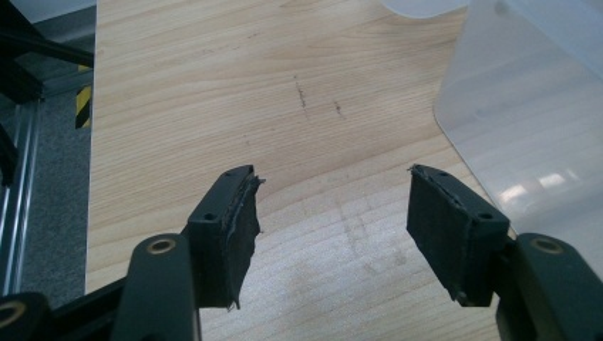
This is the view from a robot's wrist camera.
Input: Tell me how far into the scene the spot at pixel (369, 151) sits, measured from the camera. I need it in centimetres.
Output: approx. 18.7 cm
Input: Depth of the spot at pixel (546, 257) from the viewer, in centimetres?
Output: approx. 6.1 cm
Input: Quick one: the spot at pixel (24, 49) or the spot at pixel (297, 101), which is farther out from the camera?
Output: the spot at pixel (24, 49)
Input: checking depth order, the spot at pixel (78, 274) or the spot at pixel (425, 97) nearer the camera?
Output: the spot at pixel (425, 97)
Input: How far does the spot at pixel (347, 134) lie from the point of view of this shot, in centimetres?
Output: approx. 19.4 cm
